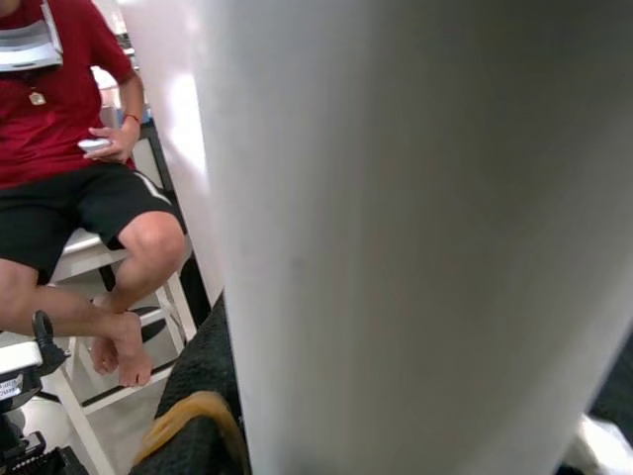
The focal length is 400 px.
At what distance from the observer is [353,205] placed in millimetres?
45

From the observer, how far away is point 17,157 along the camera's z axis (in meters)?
0.903

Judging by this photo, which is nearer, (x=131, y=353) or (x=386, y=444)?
(x=386, y=444)

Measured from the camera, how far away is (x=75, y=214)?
37.60 inches

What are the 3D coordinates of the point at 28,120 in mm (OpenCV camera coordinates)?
(-653, -256, 902)

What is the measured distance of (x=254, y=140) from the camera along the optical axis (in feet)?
0.155

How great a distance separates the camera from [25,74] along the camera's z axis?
89.0 centimetres

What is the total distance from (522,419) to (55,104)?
1106mm

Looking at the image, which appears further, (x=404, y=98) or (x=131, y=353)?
(x=131, y=353)

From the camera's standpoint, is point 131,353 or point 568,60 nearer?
point 568,60

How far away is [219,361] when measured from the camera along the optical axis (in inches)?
2.75

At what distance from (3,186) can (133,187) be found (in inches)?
10.72

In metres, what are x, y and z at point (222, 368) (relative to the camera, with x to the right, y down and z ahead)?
(-0.016, 0.024, 0.070)

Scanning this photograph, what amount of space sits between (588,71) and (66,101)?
1.103 meters

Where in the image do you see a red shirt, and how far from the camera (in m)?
[58, 109], 0.913 m

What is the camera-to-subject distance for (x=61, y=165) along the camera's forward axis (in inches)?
36.44

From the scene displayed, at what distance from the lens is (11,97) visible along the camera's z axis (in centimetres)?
88.9

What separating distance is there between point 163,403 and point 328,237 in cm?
4.3
